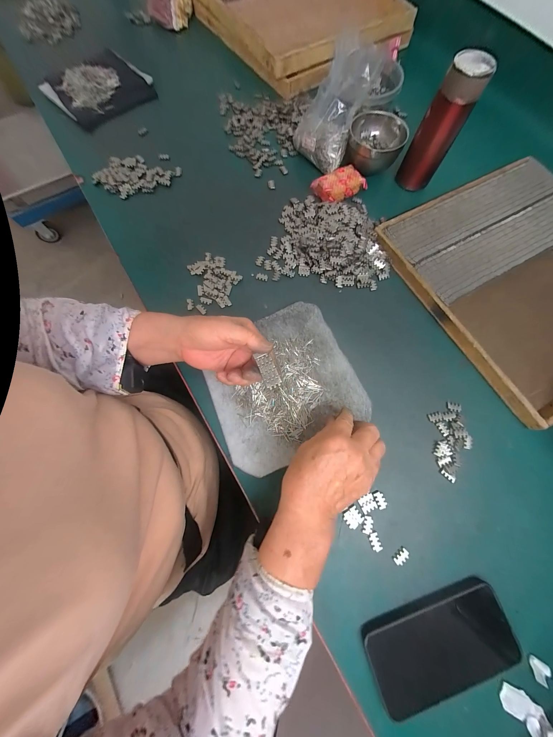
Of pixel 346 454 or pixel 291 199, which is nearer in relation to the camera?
pixel 346 454

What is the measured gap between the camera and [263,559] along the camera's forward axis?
0.21 metres

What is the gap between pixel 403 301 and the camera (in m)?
0.40

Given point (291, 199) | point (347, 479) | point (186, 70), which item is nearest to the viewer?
point (347, 479)

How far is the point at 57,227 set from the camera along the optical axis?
46.89 inches

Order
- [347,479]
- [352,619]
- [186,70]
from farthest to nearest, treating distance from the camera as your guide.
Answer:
1. [186,70]
2. [352,619]
3. [347,479]

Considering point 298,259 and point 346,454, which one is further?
point 298,259

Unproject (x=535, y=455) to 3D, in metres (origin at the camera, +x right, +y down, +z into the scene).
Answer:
(0.375, 0.126, 0.342)

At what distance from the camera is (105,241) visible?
129.7 cm

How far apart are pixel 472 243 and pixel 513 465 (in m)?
0.37

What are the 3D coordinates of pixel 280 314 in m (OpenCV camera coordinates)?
(0.006, -0.088, 0.384)

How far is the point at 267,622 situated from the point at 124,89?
97.8cm

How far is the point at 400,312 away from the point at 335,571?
38.3 cm

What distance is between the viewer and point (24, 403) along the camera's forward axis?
19.3cm

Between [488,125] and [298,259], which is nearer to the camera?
[298,259]

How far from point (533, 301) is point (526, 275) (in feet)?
0.16

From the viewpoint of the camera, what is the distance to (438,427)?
343mm

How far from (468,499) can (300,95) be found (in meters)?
0.87

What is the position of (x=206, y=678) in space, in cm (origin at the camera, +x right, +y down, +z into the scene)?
(-5.6, 24.7, 18.9)

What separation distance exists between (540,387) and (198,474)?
21.10 inches

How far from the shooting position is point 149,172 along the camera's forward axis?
0.47 metres

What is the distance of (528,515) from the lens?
316 millimetres

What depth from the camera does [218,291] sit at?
39.5 cm
